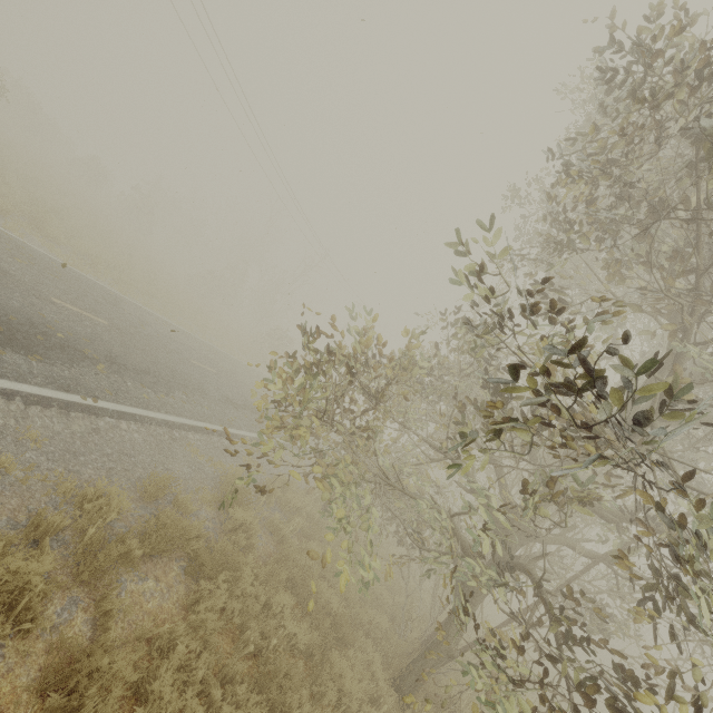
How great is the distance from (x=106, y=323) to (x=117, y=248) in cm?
1437

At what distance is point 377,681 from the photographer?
6.68 m

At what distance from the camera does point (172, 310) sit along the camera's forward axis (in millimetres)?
18078

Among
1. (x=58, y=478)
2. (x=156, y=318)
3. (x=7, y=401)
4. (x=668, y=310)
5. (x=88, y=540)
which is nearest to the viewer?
(x=88, y=540)

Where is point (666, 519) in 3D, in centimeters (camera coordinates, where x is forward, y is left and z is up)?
(237, -206, -109)

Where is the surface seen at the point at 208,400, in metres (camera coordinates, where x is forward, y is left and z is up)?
(11.30, 4.68, -1.39)

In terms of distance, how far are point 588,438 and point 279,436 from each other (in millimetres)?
13108

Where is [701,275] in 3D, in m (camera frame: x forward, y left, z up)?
(4.50, -4.36, 1.02)

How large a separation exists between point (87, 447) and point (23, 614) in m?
3.00

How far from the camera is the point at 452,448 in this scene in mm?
2486

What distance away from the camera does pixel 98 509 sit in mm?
4840

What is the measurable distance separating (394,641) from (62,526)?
7.08 m

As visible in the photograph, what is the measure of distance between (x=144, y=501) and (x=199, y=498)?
53.4 inches

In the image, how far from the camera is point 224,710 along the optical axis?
3.95 m

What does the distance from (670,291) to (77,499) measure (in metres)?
8.30

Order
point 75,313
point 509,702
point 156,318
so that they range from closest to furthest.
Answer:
1. point 509,702
2. point 75,313
3. point 156,318

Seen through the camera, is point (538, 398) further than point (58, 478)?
No

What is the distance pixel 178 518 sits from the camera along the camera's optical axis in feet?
16.1

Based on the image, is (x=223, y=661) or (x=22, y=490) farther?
(x=223, y=661)

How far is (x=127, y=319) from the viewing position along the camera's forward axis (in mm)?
11414

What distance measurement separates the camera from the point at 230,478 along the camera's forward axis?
8086 mm

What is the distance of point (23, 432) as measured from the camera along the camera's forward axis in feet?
16.7
